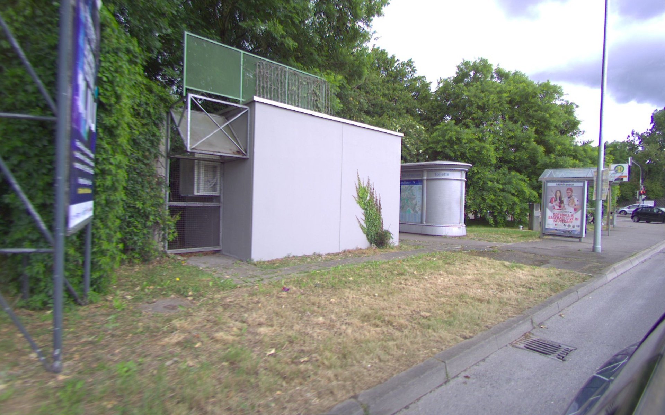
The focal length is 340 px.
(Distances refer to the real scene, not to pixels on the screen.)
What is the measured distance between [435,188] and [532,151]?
36.4ft

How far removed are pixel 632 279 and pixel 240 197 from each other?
834 centimetres

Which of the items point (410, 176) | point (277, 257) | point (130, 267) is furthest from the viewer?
point (410, 176)

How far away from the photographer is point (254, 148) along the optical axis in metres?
7.34

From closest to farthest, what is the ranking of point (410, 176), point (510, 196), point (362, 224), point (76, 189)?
1. point (76, 189)
2. point (362, 224)
3. point (410, 176)
4. point (510, 196)

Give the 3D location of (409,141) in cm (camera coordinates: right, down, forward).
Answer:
(505, -371, 2131)

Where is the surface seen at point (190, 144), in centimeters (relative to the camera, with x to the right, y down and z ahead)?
(-265, -110, 664)

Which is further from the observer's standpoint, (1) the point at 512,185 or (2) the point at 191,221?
(1) the point at 512,185

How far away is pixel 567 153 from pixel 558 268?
17.0 meters

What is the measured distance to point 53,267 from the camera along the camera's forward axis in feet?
14.0

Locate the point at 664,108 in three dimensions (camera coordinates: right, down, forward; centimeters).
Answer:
(6405, -1737, 6547)

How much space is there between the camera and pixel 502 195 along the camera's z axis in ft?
60.4

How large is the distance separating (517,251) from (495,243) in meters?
1.56

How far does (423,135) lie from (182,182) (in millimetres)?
15176

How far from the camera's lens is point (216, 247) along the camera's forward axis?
27.4 feet

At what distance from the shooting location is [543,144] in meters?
19.3

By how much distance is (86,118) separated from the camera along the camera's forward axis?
11.0 feet

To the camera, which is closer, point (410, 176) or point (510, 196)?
point (410, 176)

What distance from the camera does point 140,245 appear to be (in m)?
6.41

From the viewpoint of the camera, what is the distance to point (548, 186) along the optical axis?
44.1ft

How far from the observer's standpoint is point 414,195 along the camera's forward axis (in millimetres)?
14534

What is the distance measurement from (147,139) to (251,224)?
2680mm

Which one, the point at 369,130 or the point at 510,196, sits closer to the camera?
the point at 369,130
